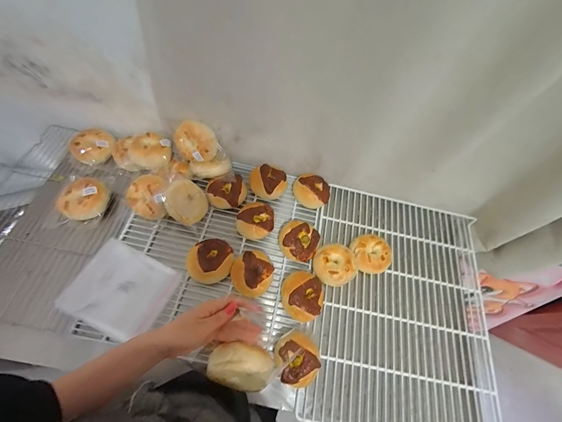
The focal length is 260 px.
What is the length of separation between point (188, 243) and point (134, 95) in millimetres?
396

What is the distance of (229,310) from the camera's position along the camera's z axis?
0.369 m

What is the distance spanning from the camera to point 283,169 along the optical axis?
2.516 ft

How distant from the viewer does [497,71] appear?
424 millimetres

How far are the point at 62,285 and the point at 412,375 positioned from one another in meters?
0.814

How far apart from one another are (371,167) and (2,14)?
3.056 feet

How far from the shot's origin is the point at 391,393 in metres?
0.587

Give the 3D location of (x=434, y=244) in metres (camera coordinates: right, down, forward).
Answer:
(0.450, 0.099, 0.759)

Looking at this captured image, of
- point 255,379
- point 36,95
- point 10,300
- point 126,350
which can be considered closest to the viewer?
point 126,350

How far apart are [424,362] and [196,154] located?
0.759 m

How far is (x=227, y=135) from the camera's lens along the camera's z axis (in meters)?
0.665

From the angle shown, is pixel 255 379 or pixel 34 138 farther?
pixel 34 138

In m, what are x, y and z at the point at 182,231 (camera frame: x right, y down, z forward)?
(-0.258, 0.054, 0.681)

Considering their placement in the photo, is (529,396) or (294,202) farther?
(529,396)

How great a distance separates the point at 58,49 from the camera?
20.05 inches

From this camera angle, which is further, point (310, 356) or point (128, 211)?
point (128, 211)

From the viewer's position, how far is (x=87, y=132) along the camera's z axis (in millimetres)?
694

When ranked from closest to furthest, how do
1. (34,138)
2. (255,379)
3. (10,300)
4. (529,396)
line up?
(255,379), (10,300), (34,138), (529,396)

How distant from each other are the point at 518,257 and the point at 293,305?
24.53 inches

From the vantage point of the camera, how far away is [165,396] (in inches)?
16.26

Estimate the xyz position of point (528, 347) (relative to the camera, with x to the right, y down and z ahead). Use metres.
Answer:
(1.364, 0.753, 1.428)

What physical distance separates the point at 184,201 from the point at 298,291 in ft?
1.168

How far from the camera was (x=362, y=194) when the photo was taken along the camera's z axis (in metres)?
0.801
